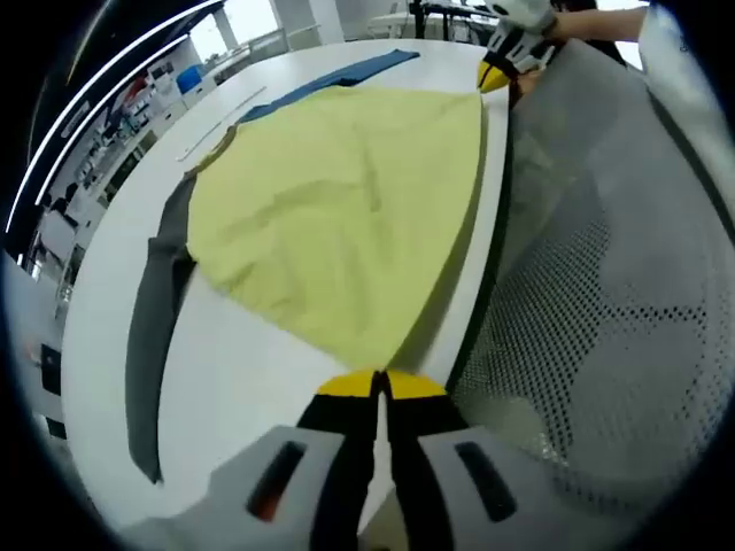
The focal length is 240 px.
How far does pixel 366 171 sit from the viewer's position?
8.72 inches

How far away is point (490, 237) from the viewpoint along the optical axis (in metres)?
0.18

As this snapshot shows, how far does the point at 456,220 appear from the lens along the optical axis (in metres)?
0.18

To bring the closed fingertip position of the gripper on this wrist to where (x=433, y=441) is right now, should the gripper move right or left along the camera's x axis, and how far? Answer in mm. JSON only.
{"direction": "right", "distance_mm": 19}

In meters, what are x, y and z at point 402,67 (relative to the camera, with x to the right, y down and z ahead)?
(0.050, -0.420, 0.366)

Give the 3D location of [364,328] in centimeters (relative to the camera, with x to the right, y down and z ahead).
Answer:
(-0.9, 3.8, 15.9)

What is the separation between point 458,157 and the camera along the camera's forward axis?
217 mm

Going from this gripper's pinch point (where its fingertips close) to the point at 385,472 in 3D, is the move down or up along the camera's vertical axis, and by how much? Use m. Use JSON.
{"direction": "down", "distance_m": 0.077}

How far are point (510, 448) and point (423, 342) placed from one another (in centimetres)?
10.4

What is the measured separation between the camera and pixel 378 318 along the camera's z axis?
161 millimetres

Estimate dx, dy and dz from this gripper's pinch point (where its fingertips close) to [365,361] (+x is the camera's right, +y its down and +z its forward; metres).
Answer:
(-0.006, 0.007, 0.026)

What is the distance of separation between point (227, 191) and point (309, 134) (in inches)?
4.96

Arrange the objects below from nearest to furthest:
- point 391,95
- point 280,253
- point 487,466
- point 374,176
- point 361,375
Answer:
1. point 487,466
2. point 361,375
3. point 280,253
4. point 374,176
5. point 391,95

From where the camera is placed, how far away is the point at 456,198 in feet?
0.64

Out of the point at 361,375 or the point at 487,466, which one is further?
the point at 361,375

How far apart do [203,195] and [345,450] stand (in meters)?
0.34

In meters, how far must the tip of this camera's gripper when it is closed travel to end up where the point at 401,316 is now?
0.04

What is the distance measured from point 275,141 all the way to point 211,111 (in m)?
0.51

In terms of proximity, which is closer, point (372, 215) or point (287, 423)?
point (287, 423)

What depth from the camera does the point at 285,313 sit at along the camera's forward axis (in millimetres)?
172

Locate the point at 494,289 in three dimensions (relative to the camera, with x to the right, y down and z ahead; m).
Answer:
(0.089, 0.014, 0.172)

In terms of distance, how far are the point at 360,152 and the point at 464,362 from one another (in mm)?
222

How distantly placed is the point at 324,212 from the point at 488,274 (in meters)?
0.15

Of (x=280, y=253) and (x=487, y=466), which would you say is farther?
(x=280, y=253)

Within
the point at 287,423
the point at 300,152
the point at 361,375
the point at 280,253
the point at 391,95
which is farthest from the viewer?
the point at 391,95

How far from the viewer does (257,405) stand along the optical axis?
0.14 m

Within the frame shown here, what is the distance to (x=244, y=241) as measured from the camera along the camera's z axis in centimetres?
20.6
